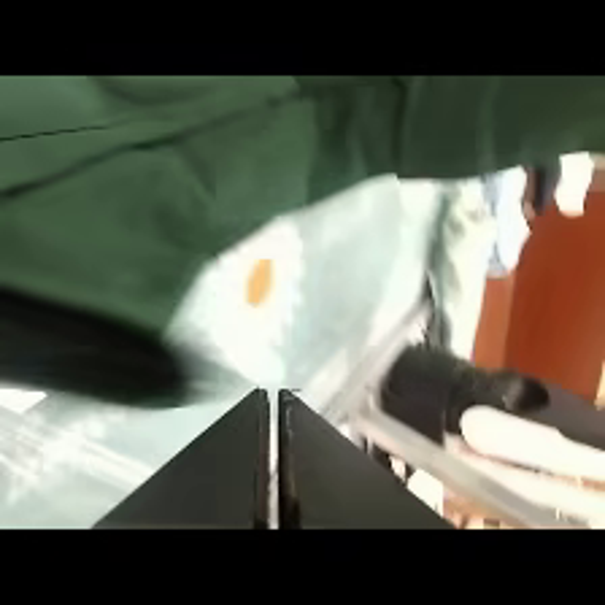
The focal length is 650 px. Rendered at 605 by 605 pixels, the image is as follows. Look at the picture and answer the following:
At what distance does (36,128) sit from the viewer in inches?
10.74

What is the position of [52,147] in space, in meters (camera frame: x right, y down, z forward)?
(-0.100, -0.072, 0.282)

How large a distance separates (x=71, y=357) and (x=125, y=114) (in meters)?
0.121

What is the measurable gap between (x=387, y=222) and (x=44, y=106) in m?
0.405

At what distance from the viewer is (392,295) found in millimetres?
679

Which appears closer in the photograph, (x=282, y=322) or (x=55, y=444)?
(x=55, y=444)

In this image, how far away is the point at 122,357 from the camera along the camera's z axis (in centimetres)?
34.9

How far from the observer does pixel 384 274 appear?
648mm

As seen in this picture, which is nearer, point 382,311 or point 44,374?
point 44,374

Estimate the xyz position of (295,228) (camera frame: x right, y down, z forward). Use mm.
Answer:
(10, -62, 477)

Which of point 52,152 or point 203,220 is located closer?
point 52,152

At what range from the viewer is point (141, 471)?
1.259 feet

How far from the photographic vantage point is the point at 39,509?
0.320m

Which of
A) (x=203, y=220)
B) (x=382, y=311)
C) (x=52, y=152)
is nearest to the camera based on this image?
(x=52, y=152)

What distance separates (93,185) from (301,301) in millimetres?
234

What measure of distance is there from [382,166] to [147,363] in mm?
225

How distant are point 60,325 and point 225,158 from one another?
5.68 inches

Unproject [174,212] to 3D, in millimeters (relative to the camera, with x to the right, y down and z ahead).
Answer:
(-59, -56, 358)

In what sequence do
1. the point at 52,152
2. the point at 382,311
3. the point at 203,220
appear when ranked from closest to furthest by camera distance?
the point at 52,152
the point at 203,220
the point at 382,311

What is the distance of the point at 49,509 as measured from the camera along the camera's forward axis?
327mm

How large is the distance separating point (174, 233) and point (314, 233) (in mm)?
167

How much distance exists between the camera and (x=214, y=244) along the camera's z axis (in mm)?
397

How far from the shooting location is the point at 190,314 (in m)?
0.392
